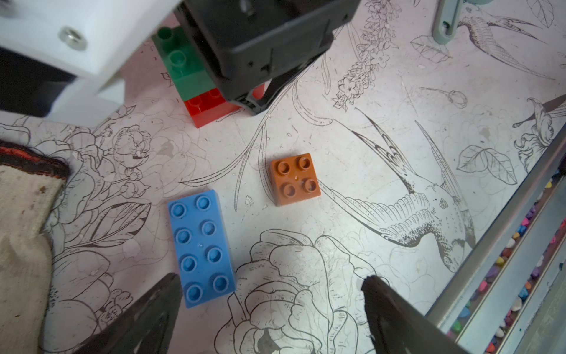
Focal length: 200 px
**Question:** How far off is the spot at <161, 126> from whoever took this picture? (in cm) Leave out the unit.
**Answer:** 16.5

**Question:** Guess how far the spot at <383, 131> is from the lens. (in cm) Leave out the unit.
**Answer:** 19.1

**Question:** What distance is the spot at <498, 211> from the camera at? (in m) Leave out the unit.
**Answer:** 0.189

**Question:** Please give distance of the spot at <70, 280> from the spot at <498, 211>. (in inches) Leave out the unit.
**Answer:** 14.1

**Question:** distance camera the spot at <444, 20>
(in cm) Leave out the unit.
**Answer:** 22.5

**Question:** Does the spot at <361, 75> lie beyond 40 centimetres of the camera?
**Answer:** Nope.

